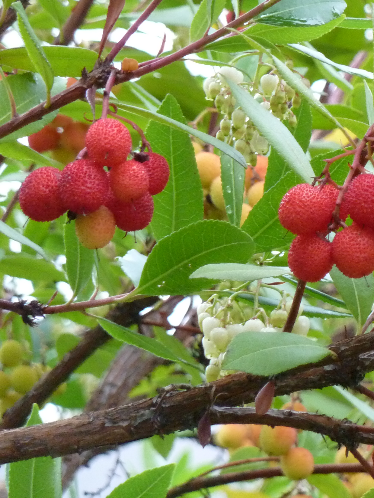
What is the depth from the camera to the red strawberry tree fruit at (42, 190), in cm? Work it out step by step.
Edge pixels: (42, 167), (42, 221)
Physical size across the line of sight ≈ 2.2 cm
Size in pixels = 221 − 167 = 54 px
Focal length ≈ 6370 px
Distance from the camera = focal length × physical size ÷ size in pixels = 6370 × 2.2 ÷ 54 = 259.5 cm
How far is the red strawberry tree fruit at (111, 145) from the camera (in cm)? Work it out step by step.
Edge pixels: (108, 118), (108, 167)
Physical size across the line of sight ≈ 2.0 cm
Size in pixels = 167 − 118 = 49 px
Distance from the camera = focal length × physical size ÷ size in pixels = 6370 × 2.0 ÷ 49 = 260.0 cm
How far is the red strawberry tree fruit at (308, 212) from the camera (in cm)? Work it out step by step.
Edge pixels: (278, 208), (334, 208)
Physical size across the line of sight ≈ 2.1 cm
Size in pixels = 334 − 278 = 56 px
Distance from the camera = focal length × physical size ÷ size in pixels = 6370 × 2.1 ÷ 56 = 238.9 cm
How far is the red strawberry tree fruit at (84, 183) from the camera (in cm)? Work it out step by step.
Edge pixels: (84, 158), (84, 214)
Physical size across the line of sight ≈ 2.3 cm
Size in pixels = 214 − 158 = 56 px
Distance from the camera = focal length × physical size ÷ size in pixels = 6370 × 2.3 ÷ 56 = 261.6 cm
